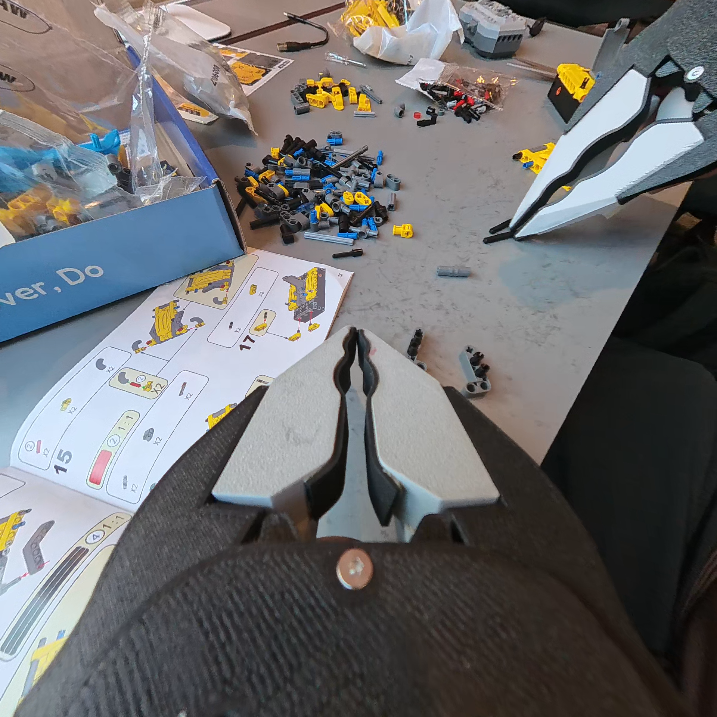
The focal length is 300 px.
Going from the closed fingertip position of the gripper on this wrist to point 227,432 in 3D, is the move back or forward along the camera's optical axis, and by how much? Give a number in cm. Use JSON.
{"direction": "back", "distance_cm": 7.3}

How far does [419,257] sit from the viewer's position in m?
0.235

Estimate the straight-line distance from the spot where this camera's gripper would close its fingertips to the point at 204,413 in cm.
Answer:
9.4

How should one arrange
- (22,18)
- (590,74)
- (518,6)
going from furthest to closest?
(518,6) → (590,74) → (22,18)

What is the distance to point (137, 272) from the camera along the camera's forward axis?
0.636 ft

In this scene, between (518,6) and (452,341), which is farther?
(518,6)

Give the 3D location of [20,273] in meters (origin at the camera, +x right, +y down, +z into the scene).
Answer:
(-0.180, -0.045, 0.161)

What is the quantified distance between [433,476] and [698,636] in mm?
281

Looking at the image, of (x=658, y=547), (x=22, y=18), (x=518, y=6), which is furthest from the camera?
(x=518, y=6)

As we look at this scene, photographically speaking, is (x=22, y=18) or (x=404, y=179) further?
(x=404, y=179)

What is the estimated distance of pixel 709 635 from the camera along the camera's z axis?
0.190 meters

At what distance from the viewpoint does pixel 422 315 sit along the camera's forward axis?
8.20 inches

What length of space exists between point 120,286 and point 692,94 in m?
0.358

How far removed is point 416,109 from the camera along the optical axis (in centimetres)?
34.9

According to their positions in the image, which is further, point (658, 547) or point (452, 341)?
point (658, 547)

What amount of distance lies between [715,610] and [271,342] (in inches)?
13.30

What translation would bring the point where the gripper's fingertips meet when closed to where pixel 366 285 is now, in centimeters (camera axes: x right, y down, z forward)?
(0.6, -3.9, 6.8)

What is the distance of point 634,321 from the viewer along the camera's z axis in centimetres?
68.0

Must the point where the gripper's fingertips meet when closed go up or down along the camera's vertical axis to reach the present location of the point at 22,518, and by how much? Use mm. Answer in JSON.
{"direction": "down", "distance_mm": 83}

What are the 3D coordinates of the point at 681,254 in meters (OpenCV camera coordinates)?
(0.742, -0.240, 0.691)

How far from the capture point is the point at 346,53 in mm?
421

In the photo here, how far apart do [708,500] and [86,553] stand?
40.2cm

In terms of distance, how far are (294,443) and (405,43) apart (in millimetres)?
523

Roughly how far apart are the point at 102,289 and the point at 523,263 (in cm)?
29.6

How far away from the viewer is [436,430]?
81 mm

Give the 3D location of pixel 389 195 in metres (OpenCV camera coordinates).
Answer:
(0.027, -0.141, 0.260)

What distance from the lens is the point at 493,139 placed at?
12.68 inches
